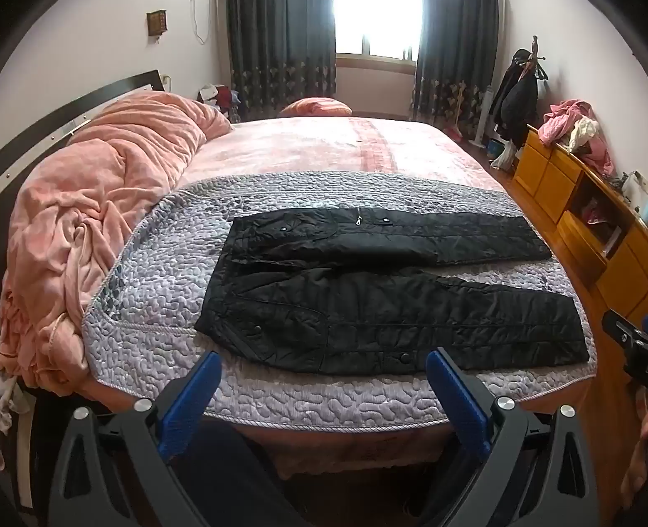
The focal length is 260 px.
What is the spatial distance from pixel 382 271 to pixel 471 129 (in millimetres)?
3827

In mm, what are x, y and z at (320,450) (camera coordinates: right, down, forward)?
(-6, 325, 358)

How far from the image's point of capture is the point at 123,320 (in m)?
0.451

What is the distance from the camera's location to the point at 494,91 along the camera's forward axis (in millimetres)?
2352

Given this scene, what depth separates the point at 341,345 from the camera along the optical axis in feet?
1.376

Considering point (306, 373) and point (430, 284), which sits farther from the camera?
point (430, 284)

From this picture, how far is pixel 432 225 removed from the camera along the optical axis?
652mm

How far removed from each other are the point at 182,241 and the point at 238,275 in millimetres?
246

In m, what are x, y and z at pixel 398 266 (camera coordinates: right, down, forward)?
(0.165, 0.006, 0.551)

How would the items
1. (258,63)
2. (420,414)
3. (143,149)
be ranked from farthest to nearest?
(258,63) → (143,149) → (420,414)

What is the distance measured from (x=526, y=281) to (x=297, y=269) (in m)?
0.609

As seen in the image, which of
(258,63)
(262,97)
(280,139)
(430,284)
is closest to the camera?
(430,284)

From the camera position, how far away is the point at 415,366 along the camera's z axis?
15.73 inches

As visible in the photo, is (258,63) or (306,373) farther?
(258,63)

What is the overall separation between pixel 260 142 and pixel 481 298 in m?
1.170

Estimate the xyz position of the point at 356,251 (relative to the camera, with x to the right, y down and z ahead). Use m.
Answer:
(0.070, -0.026, 0.541)

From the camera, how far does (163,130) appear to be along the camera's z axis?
84.1 cm

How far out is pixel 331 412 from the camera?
14.12 inches

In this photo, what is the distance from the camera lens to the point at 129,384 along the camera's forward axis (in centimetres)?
35.7

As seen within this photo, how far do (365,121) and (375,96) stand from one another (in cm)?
190.9

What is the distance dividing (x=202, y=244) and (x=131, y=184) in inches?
13.21

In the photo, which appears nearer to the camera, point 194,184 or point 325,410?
point 325,410

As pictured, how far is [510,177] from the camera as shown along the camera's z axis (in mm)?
2267
